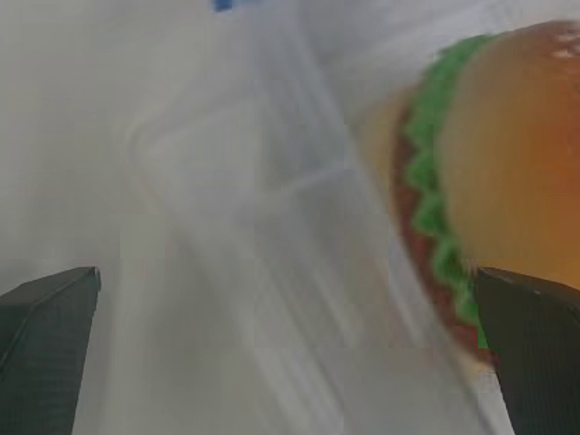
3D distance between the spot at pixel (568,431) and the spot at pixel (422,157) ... 0.082 m
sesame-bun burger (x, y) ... (569,200)
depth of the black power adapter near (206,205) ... black power adapter not visible
